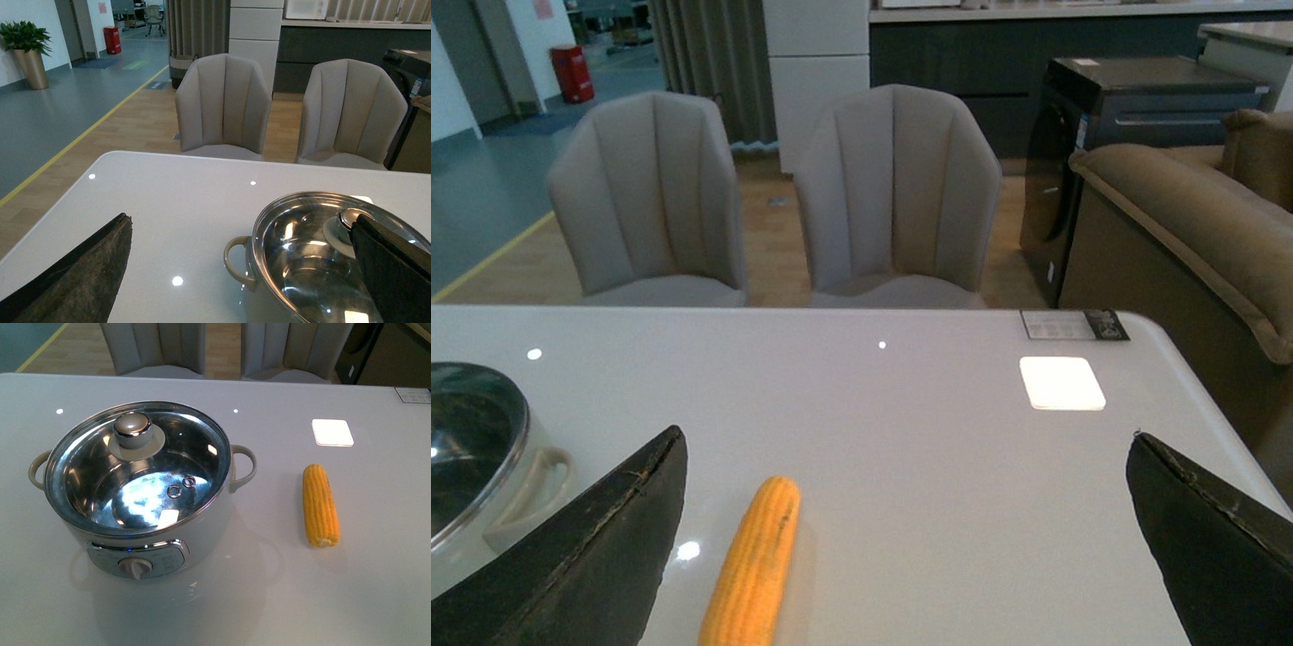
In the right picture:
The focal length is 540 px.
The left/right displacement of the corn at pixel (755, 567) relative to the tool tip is 8.4 centimetres left.
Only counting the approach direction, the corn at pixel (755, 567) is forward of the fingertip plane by 16.8 centimetres.
